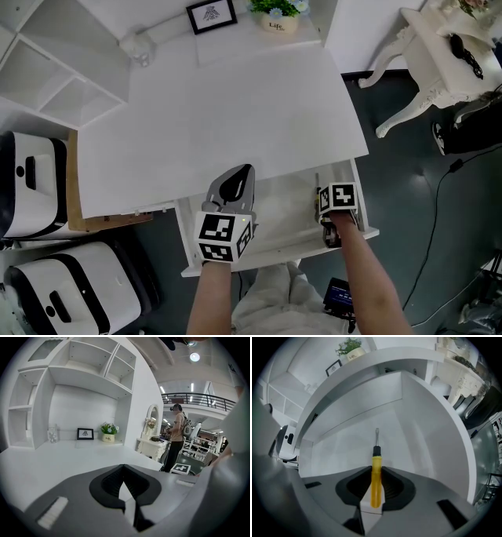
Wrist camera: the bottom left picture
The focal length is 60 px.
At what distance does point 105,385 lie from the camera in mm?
382

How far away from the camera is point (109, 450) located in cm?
40.7

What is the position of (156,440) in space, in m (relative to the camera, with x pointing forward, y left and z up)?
(1.029, -0.630, -0.087)

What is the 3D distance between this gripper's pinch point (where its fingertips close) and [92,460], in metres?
0.231

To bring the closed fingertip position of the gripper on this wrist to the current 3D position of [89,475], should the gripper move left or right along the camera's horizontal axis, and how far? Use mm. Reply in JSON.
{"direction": "left", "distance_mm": 53}

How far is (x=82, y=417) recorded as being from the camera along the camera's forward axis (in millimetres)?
477

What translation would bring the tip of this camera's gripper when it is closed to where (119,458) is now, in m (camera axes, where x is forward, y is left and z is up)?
(0.216, 0.030, -0.079)

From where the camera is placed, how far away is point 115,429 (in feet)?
1.693

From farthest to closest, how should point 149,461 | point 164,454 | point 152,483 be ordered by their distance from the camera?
point 164,454, point 149,461, point 152,483

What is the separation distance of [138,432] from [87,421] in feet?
2.857

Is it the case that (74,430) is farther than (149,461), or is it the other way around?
(74,430)

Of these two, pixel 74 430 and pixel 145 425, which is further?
pixel 145 425

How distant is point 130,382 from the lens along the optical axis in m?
0.472

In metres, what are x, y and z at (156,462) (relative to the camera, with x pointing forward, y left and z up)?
(0.330, -0.210, -0.172)

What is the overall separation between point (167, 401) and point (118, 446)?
5083mm

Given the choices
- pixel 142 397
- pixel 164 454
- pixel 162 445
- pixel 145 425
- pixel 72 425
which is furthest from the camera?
pixel 164 454

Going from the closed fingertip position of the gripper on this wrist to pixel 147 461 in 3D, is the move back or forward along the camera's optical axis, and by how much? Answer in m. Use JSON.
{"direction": "forward", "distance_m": 0.220}

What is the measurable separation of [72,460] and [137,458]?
0.358 m

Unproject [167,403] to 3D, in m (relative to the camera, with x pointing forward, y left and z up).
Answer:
(3.408, -3.243, 2.395)

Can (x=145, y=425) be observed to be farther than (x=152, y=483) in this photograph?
Yes

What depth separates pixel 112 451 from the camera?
396mm

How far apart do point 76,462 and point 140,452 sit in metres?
1.006

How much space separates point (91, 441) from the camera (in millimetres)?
481

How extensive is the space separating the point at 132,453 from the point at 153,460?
154 millimetres

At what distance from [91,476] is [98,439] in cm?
54.5

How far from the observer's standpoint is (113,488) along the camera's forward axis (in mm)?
74

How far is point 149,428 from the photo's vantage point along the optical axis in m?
1.098
